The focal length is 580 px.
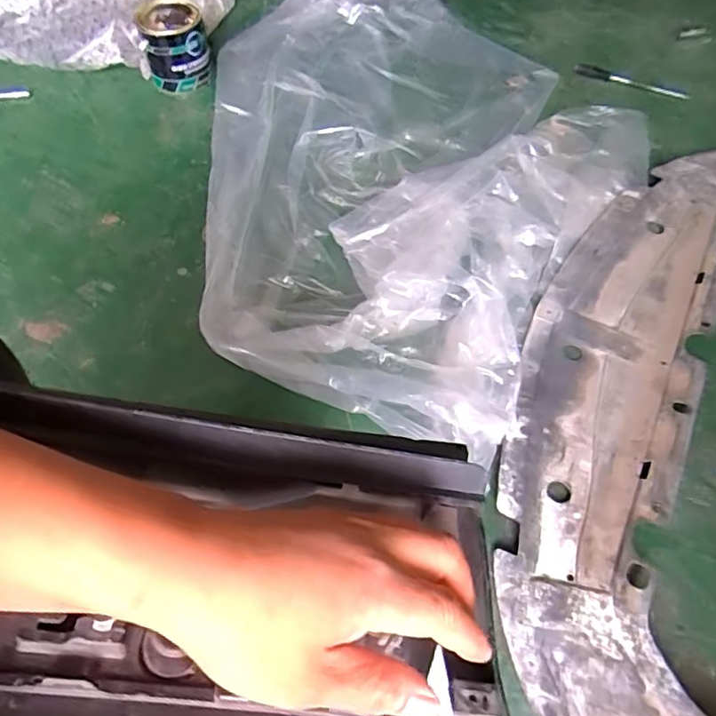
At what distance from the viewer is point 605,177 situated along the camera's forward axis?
1.238 meters

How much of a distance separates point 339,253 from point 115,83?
2.671ft

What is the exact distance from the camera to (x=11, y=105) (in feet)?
4.569

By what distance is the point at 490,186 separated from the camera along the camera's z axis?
1144mm

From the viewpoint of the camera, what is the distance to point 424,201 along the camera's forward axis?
3.939 feet

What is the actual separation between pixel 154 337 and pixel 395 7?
119.0cm

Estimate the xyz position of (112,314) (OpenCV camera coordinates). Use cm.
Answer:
(-47.3, -8.6, 109.5)

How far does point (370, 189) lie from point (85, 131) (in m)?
0.715

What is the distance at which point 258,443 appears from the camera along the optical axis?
33.9 cm

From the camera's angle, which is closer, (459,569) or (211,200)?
(459,569)

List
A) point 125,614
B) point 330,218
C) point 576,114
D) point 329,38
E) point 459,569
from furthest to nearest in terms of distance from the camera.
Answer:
point 329,38
point 576,114
point 330,218
point 459,569
point 125,614

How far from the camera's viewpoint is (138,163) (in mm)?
1304

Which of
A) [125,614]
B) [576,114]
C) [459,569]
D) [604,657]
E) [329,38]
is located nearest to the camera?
[125,614]

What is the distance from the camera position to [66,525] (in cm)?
24.3

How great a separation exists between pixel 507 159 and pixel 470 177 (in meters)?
0.088

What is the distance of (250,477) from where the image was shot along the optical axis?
345mm

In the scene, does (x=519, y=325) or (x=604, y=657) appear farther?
(x=519, y=325)

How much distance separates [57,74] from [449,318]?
4.026ft

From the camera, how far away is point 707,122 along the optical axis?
1.456 m

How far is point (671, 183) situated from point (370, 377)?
2.862ft

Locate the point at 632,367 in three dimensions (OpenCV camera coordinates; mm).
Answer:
(492, 15, 1055)

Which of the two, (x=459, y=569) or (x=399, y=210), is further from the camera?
(x=399, y=210)

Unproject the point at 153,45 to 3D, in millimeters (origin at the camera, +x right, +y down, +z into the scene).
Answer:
(-497, -759, 1352)
